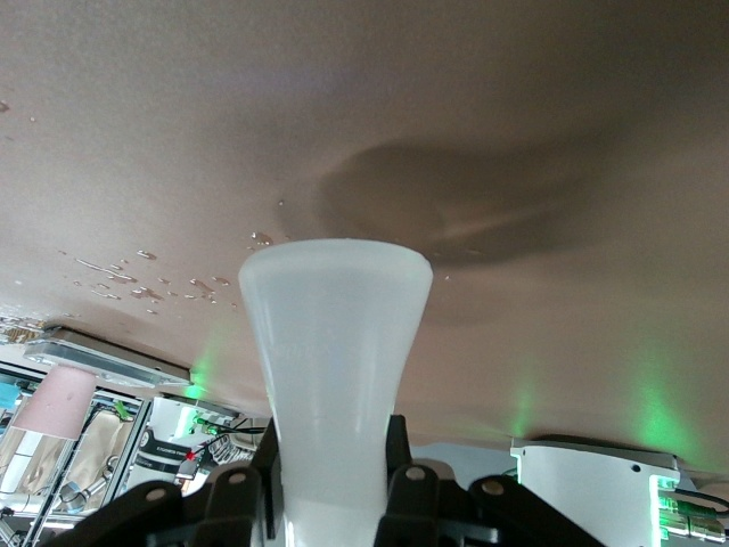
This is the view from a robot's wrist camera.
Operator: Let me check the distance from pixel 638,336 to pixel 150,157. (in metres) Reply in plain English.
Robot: The 3D distance between pixel 638,336 and pixel 150,157 comes to 0.229 metres.
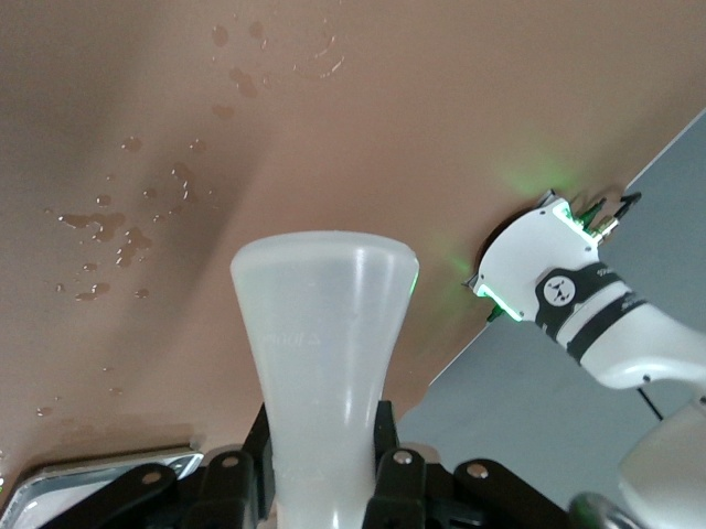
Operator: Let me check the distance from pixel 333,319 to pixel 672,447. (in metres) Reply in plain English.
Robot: The 3D distance between pixel 333,319 and pixel 672,447 comes to 0.487 metres.
